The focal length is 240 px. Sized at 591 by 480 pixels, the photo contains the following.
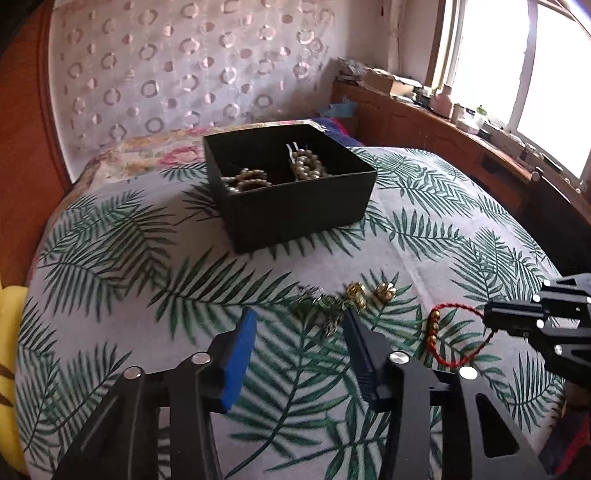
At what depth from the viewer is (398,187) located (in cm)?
29.1

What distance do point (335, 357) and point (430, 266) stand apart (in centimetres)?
12.6

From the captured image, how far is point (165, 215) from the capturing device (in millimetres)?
215

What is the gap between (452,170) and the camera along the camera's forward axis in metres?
0.380

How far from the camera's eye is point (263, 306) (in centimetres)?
15.6

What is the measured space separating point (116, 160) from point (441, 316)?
1.274 meters

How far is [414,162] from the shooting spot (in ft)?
1.211

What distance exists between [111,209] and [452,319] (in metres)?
0.360

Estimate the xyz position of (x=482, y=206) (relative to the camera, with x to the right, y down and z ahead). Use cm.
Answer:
(29.7, -5.8, 29.5)

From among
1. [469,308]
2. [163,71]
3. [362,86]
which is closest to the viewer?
[469,308]

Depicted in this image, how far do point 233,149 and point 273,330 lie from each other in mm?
190

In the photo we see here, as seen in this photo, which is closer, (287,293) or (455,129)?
(287,293)

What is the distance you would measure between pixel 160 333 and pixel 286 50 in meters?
2.155

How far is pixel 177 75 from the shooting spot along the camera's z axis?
1.356 m

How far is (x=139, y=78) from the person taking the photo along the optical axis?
3.988ft

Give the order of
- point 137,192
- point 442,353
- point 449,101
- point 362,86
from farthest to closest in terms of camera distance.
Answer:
1. point 362,86
2. point 449,101
3. point 137,192
4. point 442,353

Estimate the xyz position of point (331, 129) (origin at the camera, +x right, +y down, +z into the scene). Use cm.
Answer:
(20.7, -65.0, 129.3)

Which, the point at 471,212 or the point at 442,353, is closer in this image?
the point at 442,353

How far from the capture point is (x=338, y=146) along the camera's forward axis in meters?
0.229

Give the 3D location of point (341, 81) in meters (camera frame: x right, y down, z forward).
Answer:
(0.407, -1.466, 1.827)

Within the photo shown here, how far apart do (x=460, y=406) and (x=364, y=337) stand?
0.048m

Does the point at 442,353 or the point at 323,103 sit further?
the point at 323,103

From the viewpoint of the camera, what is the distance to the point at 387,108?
145.4cm
